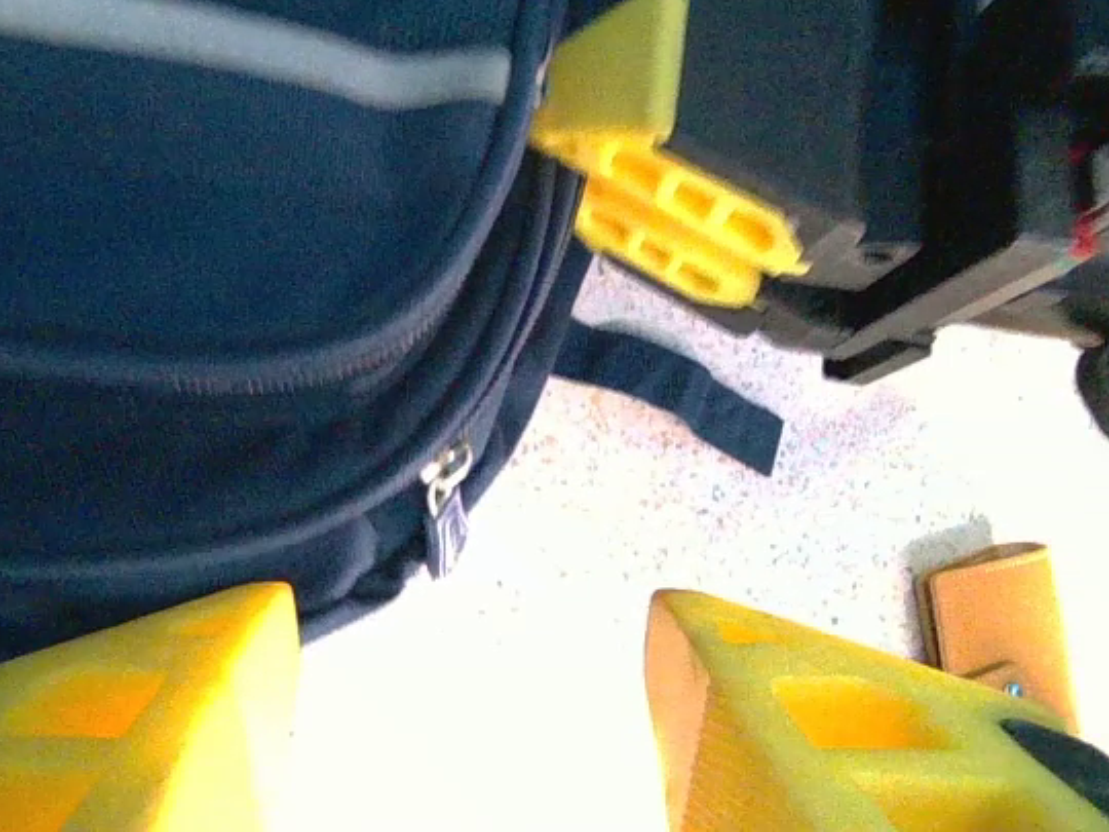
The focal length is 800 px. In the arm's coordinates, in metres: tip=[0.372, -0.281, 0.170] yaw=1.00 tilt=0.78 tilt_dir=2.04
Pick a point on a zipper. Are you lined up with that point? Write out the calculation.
Zipper: pixel (444, 473)
Where the gripper would land if lowered straight down: (327, 577)
Gap right in the image ≈ 0.020 m
Gap up in the image ≈ 0.019 m
Image right, in the arm's axes = (cos(yaw), sin(yaw)) = (cos(1.00), sin(1.00)) = (0.540, 0.841)
Image up, in the arm's axes = (-sin(yaw), cos(yaw)) = (-0.841, 0.540)
Move = gap right × image right + gap up × image up = 0.020 × (0.540, 0.841) + 0.019 × (-0.841, 0.540) = (-0.005, 0.027) m
New position = tip + move = (0.372, -0.281) + (-0.005, 0.027) = (0.367, -0.254) m
Distance to move = √((-0.005)² + 0.027²) = 0.027 m
Lined up (within 0.02 m)? 0.027 ≥ 0.02, so no
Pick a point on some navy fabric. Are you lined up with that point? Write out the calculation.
Navy fabric: pixel (617, 360)
Where the gripper would land if lowered straight down: (327, 577)
Gap right in the image ≈ 0.131 m
Gap up in the image ≈ 0.060 m
Image right, in the arm's axes = (cos(yaw), sin(yaw)) = (cos(1.00), sin(1.00)) = (0.540, 0.841)
Image up, in the arm's axes = (-sin(yaw), cos(yaw)) = (-0.841, 0.540)
Move = gap right × image right + gap up × image up = 0.131 × (0.540, 0.841) + 0.060 × (-0.841, 0.540) = (0.020, 0.143) m
New position = tip + move = (0.372, -0.281) + (0.020, 0.143) = (0.392, -0.138) m
Distance to move = √(0.020² + 0.143²) = 0.144 m
Lined up (within 0.02 m)? 0.144 ≥ 0.02, so no
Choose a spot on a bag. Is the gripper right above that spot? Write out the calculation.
Bag: pixel (198, 268)
Where the gripper would land if lowered straight down: (327, 577)
Gap right in the image ≈ -0.028 m
Gap up in the image ≈ 0.051 m
Image right, in the arm's axes = (cos(yaw), sin(yaw)) = (cos(1.00), sin(1.00)) = (0.540, 0.841)
Image up, in the arm's axes = (-sin(yaw), cos(yaw)) = (-0.841, 0.540)
Move = gap right × image right + gap up × image up = -0.028 × (0.540, 0.841) + 0.051 × (-0.841, 0.540) = (-0.058, 0.004) m
New position = tip + move = (0.372, -0.281) + (-0.058, 0.004) = (0.314, -0.277) m
Distance to move = √((-0.058)² + 0.004²) = 0.058 m
Lined up (within 0.02 m)? 0.058 ≥ 0.02, so no
